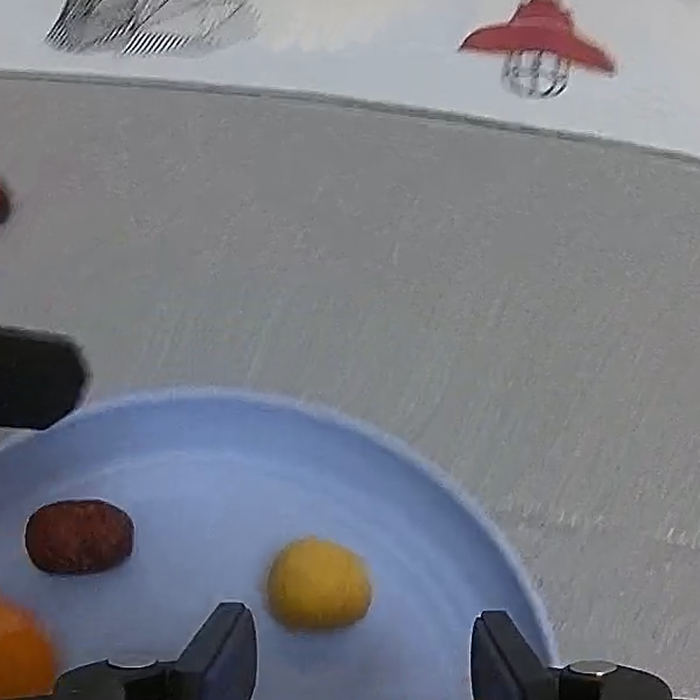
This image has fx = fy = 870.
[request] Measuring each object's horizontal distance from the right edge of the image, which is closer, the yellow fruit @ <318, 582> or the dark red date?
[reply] the yellow fruit
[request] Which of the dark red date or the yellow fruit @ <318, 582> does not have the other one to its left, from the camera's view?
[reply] the dark red date
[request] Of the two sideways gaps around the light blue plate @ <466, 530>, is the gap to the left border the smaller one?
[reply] no
